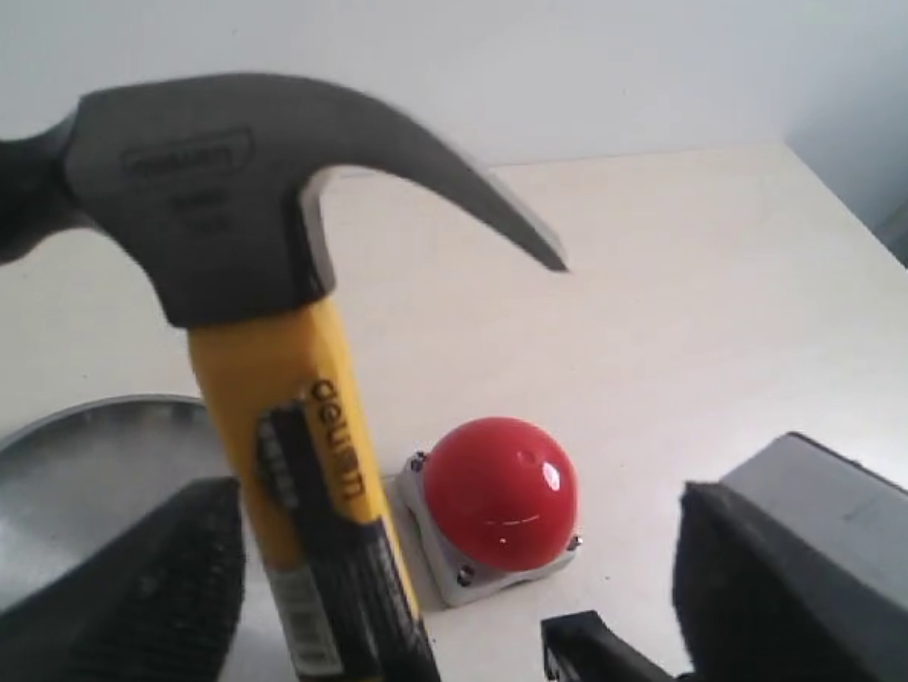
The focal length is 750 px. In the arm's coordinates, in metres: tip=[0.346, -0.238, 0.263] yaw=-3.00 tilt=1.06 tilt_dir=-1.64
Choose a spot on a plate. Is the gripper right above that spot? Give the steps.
Plate: pixel (78, 465)
Where the gripper would land: (396, 610)
Error right in the image ~ -0.102 m
Error up in the image ~ 0.138 m
Image right, in the arm's axes = (cos(yaw), sin(yaw)) = (cos(-3.00), sin(-3.00)) = (-0.990, -0.141)
Image up, in the arm's axes = (-sin(yaw), cos(yaw)) = (0.141, -0.990)
Move = error right * image right + error up * image up = -0.102 * (-0.990, -0.141) + 0.138 * (0.141, -0.990) = (0.120, -0.122) m
Goal = tip + move = (0.346, -0.238) + (0.120, -0.122) = (0.466, -0.360) m
Length of the move = sqrt(0.120**2 + (-0.122)**2) = 0.171 m
Lined up (within 0.02 m)? 0.171 >= 0.02, so no
